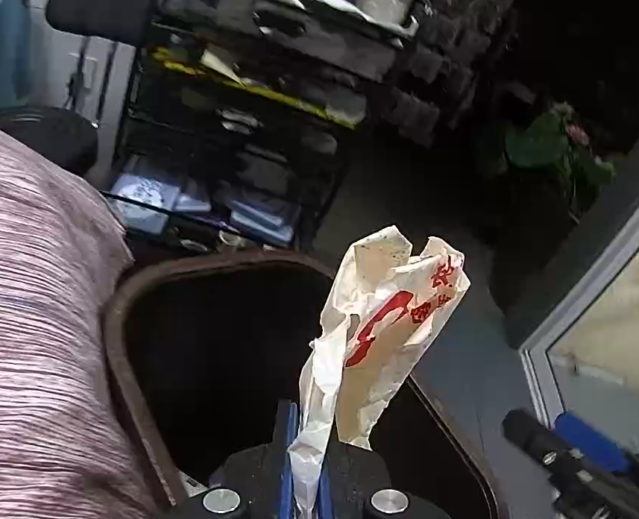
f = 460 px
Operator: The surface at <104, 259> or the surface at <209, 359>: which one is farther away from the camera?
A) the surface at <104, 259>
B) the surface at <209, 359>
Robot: B) the surface at <209, 359>
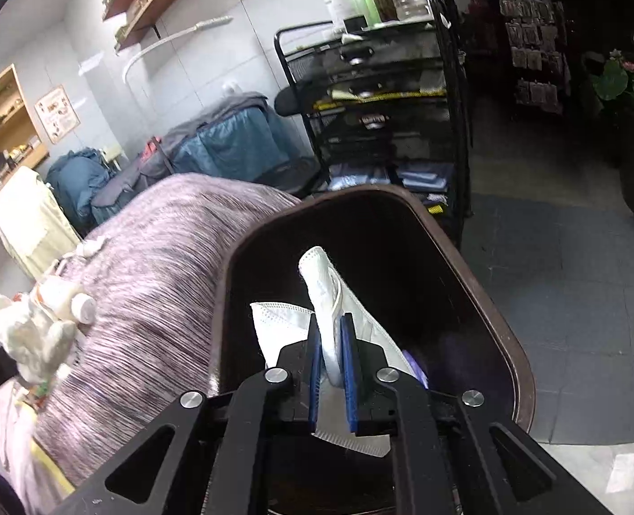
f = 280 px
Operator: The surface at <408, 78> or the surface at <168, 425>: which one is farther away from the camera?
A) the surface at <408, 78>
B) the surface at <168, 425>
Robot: A) the surface at <408, 78>
